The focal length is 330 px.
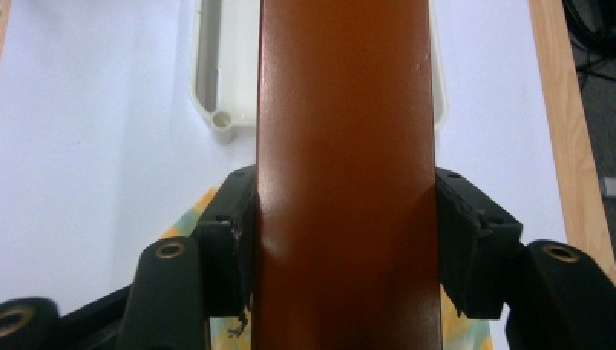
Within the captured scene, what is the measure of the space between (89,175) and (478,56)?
1.247 ft

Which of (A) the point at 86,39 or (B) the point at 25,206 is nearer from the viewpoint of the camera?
(B) the point at 25,206

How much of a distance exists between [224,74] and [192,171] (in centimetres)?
8.7

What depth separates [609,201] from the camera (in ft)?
3.93

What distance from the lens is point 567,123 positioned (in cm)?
38.8

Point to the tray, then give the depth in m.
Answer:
[216,77], 0.279 m

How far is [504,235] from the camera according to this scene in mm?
64

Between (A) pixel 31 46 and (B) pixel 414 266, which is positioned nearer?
(B) pixel 414 266

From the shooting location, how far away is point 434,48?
29.2 centimetres

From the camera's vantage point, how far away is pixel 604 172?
123.2 cm

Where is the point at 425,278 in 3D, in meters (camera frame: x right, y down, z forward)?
(0.026, 0.023, 0.075)

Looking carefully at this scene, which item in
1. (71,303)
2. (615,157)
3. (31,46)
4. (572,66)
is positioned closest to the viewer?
(71,303)

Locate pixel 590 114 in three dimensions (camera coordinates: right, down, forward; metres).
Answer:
(1.097, -0.235, 1.279)

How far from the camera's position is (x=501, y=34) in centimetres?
36.4

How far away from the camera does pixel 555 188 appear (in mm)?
340

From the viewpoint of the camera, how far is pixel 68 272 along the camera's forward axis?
9.04 inches

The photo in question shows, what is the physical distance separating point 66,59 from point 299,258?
28.2 cm
